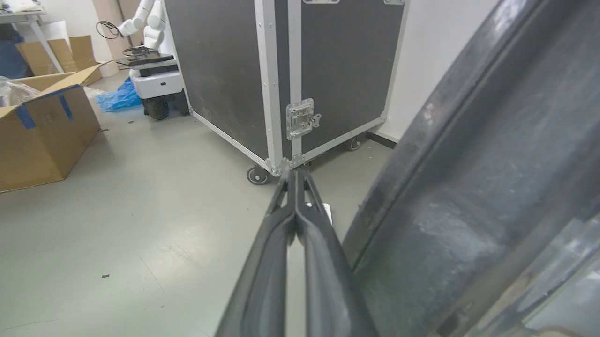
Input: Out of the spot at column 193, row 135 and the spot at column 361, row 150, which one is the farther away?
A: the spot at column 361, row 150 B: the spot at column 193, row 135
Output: B
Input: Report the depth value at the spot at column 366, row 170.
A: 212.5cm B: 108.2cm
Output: B
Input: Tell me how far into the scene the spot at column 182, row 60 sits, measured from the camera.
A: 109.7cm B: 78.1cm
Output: A
